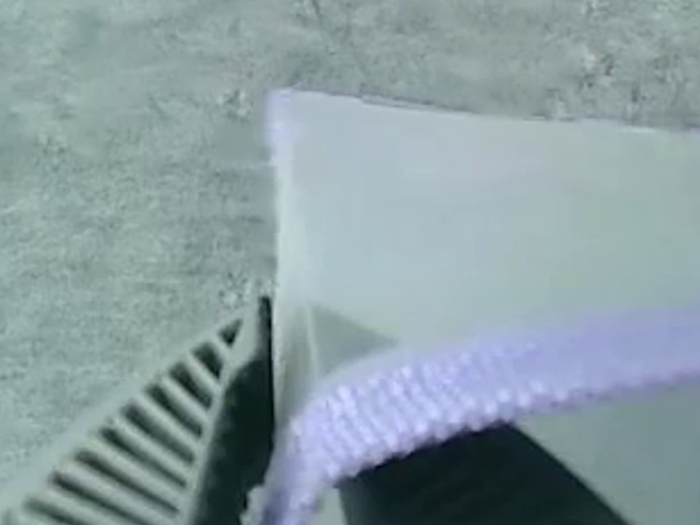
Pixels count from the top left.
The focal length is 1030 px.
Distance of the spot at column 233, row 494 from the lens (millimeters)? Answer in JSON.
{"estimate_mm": 110}
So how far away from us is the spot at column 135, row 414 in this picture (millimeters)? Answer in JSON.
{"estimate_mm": 113}
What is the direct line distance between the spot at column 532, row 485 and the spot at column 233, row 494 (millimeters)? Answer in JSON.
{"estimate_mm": 31}
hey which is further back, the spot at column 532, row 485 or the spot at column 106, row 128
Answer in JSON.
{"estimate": "spot at column 106, row 128"}
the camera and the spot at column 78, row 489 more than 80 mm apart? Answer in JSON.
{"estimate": true}
